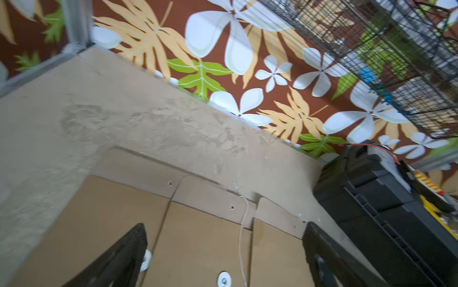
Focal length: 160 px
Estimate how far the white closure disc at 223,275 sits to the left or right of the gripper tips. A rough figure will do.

My estimate is 7 mm left.

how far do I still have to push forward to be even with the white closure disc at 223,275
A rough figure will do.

75 mm ahead.

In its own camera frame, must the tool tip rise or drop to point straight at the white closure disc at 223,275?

In the picture, down.

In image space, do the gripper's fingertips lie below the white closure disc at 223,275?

No.

